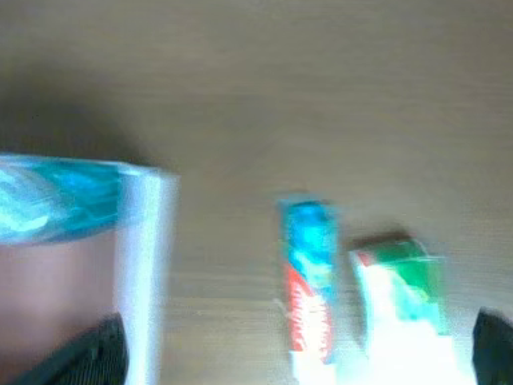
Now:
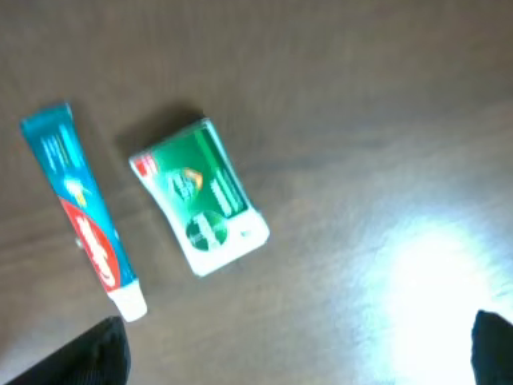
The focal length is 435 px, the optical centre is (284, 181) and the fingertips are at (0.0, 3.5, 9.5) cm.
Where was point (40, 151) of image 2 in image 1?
[285, 221]
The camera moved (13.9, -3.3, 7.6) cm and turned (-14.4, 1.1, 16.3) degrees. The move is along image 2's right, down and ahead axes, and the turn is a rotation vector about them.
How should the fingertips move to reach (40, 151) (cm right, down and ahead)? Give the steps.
Match in image 1: (285, 221)
Lens distortion: small
Corrected for the turn = (285, 221) rotated by (14.4, -1.1, -16.3) degrees = (272, 112)
Shift in x = 272 - 40 = 232 px
Pixels from centre = 272 - 284 = -12 px
Depth = (focal length * move right - pixels from centre * move ahead) / shift = (435 * 13.9 - (-12) * 7.6) / 232 = (6046.5 - (-91.2)) / 232 = 6137.7 / 232 = 26.5 cm
Right of the camera = (x - centre x) * depth / focal length = (40 - 284) * 26.5 / 435 = -14.9 cm
Down from the camera = (y - centre y) * depth / focal length = (151 - 181) * 26.5 / 435 = -1.8 cm
Offset = (right, down, depth) - fingertips = (-14.9, -1.8, 26.5) - (0.0, 3.5, 9.5) = (-14.9, -5.3, 17.0) cm
Is that point where the fingertips would close? no
